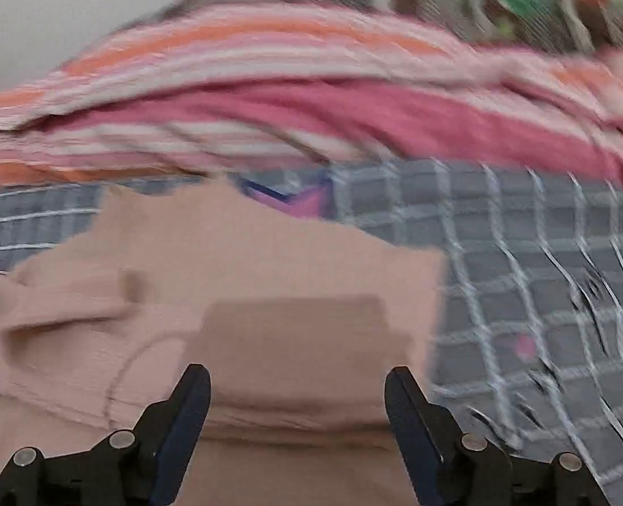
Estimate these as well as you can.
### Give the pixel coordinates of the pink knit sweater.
column 234, row 294

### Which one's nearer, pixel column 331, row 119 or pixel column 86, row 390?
pixel column 86, row 390

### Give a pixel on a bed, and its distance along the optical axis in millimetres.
column 575, row 266, 223 mm

